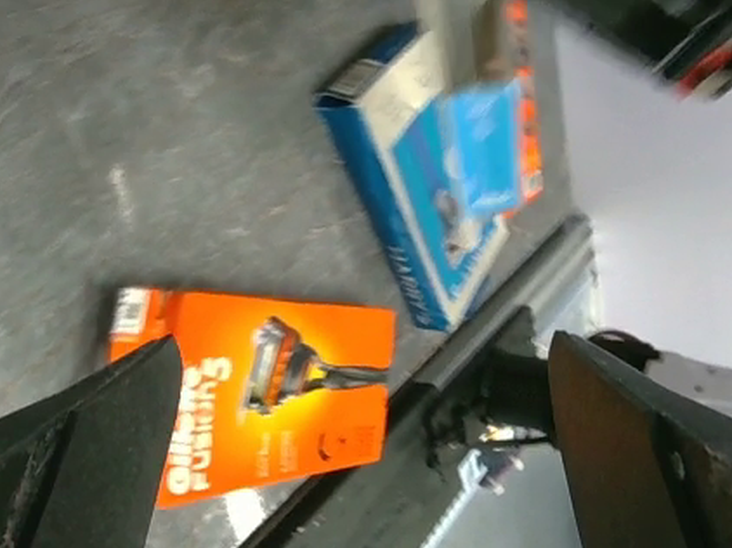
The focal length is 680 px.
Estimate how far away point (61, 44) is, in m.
0.281
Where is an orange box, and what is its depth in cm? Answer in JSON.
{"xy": [285, 377], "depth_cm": 37.2}
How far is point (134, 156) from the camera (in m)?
0.312
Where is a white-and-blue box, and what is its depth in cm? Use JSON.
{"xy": [379, 108], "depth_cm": 41.2}
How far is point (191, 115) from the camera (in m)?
0.337
